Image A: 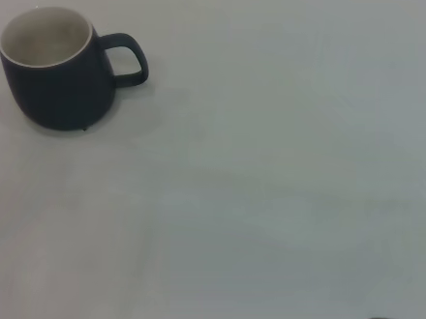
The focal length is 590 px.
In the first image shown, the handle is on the left.
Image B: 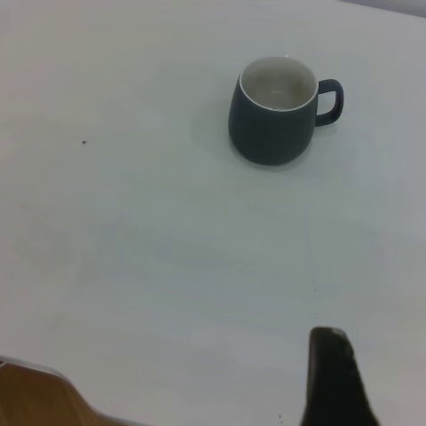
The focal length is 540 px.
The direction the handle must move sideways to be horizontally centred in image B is left.
